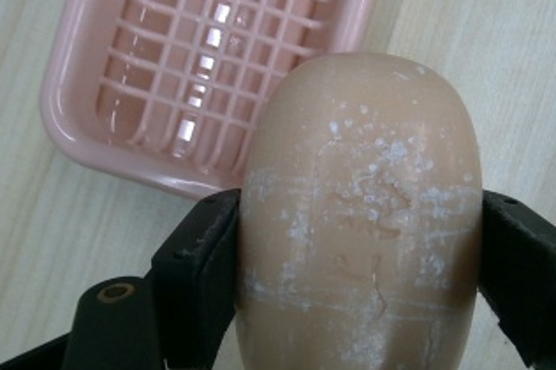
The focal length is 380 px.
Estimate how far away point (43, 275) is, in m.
0.142
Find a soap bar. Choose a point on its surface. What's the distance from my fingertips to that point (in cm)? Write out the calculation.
Where the fingertips would meet: at (354, 217), depth ≈ 11.4 cm
Soap bar: at (361, 207), depth ≈ 7.3 cm
Ahead = object depth − fingertip depth = 7.3 − 11.4 = -4.1 cm
Right of the fingertips ≈ -0.2 cm
Down from the fingertips ≈ -0.5 cm
Distance = √(ahead² + right² + down²) = √((-4.1)² + (-0.2)² + (-0.5)²) = 4.1 cm
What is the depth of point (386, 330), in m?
0.073
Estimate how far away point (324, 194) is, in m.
0.073
